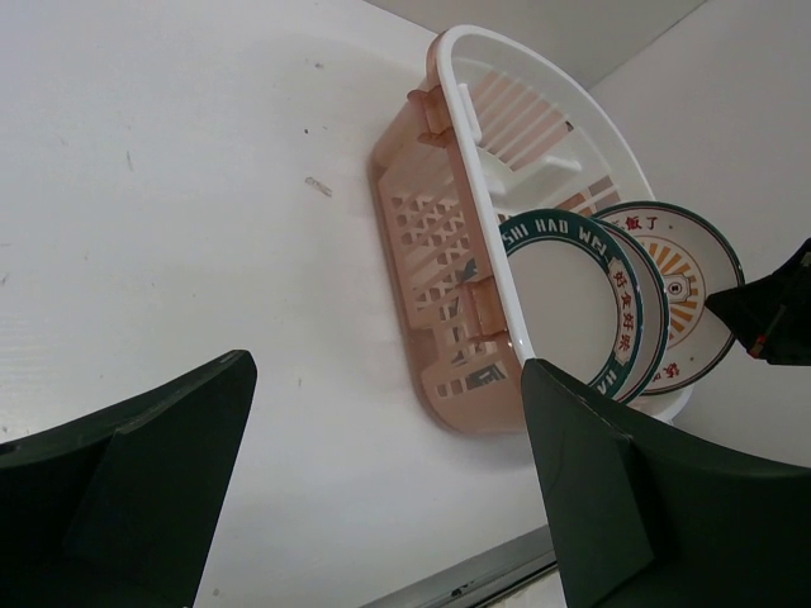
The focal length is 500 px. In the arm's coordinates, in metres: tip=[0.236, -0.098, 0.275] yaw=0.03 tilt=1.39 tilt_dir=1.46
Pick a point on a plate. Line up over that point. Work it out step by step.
Plate: at (697, 260)
Going straight down, the gripper lands at: (172, 468)
Gap right in the image ~ 0.378 m
Gap up in the image ~ 0.199 m
Image right, in the arm's axes = (cos(yaw), sin(yaw)) = (cos(0.03), sin(0.03)) = (1.000, 0.030)
Image up, in the arm's axes = (-sin(yaw), cos(yaw)) = (-0.030, 1.000)
Move = gap right * image right + gap up * image up = 0.378 * (1.000, 0.030) + 0.199 * (-0.030, 1.000) = (0.372, 0.210) m
Target = tip + move = (0.236, -0.098) + (0.372, 0.210) = (0.608, 0.112) m
Distance to move = sqrt(0.372**2 + 0.210**2) = 0.427 m
Lined up to begin with (within 0.02 m)? 0.427 >= 0.02, so no
